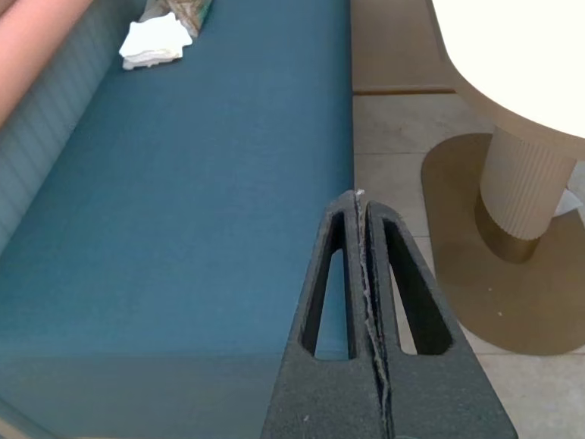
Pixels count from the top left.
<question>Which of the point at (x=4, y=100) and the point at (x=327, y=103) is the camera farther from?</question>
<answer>The point at (x=327, y=103).</answer>
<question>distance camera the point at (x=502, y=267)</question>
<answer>117.6 centimeters.</answer>
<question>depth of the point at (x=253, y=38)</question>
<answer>104.7 centimeters.</answer>
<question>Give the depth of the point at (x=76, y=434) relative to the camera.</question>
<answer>78.0 centimeters.</answer>
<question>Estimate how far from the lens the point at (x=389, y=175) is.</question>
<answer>142.5 centimeters.</answer>
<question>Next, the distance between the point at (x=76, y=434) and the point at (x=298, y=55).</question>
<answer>77.0 centimeters.</answer>
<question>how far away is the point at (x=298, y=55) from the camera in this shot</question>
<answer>98.0 centimeters.</answer>
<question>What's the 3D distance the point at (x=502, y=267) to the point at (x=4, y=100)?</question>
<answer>105.5 centimeters.</answer>
